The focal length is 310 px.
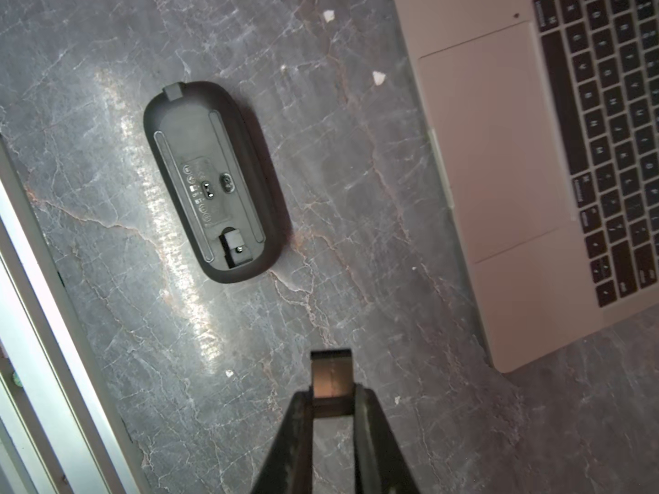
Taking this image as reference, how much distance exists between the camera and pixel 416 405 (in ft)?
0.789

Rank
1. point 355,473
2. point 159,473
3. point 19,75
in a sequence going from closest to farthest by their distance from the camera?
point 355,473
point 19,75
point 159,473

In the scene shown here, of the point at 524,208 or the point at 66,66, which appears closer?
the point at 66,66

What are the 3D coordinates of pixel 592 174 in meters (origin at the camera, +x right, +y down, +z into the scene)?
(0.193, -0.050, 0.223)

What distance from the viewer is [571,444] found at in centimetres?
26.3

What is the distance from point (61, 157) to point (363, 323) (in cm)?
21.9

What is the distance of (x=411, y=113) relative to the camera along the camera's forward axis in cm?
20.9

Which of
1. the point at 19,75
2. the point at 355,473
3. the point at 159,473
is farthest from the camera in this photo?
the point at 159,473

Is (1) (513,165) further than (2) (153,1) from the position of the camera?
Yes

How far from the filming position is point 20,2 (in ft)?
0.567

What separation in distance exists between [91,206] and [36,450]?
0.157 m

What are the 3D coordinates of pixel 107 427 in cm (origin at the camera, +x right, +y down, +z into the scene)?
(-15.0, 11.3, 21.4)

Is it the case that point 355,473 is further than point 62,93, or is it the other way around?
point 62,93

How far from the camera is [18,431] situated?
0.206 metres

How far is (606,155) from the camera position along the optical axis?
0.729 ft

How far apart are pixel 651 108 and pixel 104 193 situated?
0.386 meters

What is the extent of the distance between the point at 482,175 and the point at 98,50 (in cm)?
25.7

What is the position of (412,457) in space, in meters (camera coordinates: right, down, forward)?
(0.065, 0.152, 0.247)

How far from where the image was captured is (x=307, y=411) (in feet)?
0.269

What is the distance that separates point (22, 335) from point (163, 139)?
0.152 meters

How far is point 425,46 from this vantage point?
0.197 m

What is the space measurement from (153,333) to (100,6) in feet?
0.626

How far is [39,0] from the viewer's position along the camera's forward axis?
0.174 m
